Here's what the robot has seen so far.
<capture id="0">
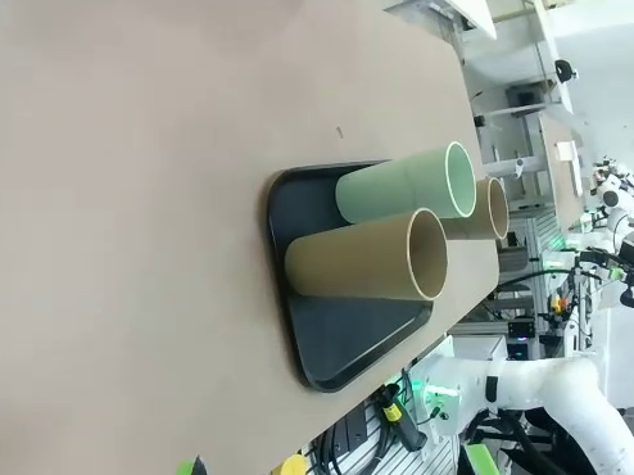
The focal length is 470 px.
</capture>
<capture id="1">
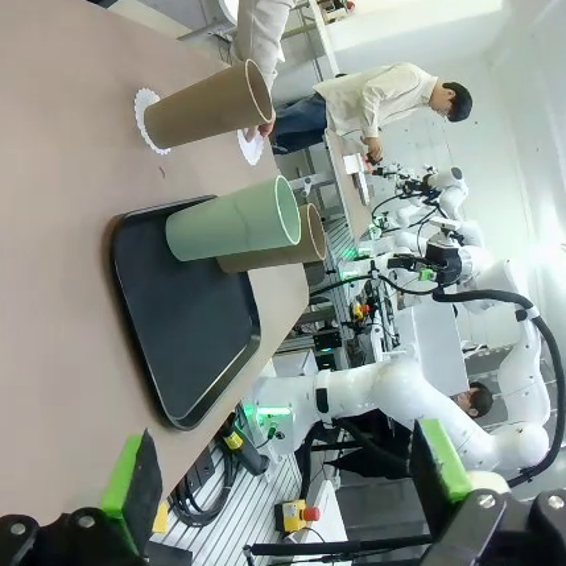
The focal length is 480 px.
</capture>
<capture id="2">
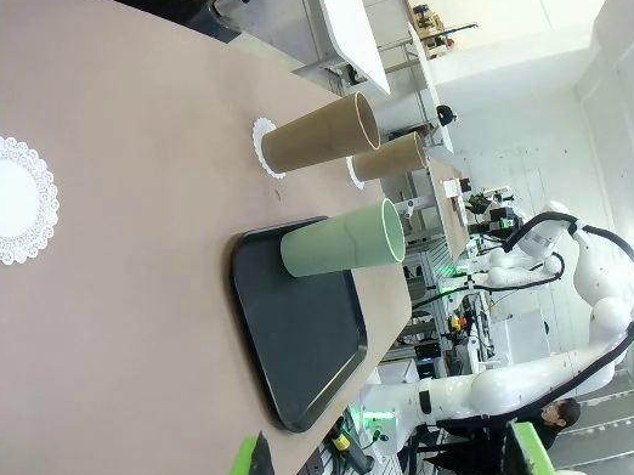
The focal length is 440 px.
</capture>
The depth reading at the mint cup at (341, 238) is 56.1 centimetres.
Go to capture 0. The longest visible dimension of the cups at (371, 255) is 16.8 centimetres.
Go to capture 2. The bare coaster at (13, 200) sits 24.4 centimetres from the camera.
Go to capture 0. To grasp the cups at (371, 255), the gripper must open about 7.2 centimetres.
